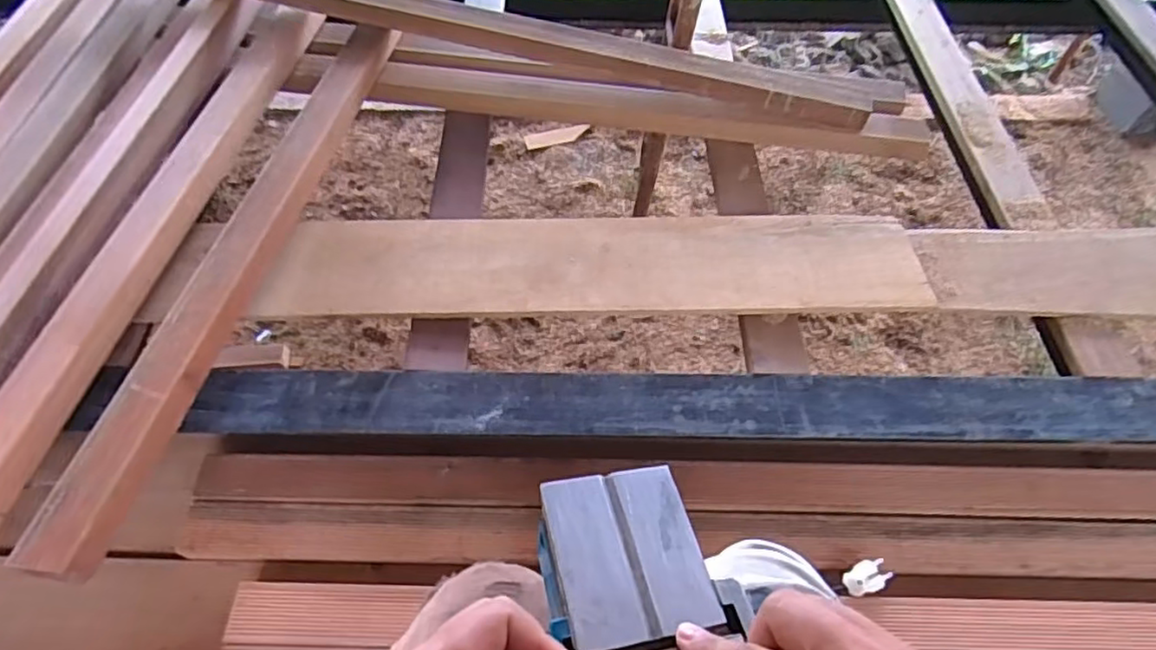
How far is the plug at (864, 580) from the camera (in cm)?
81.6
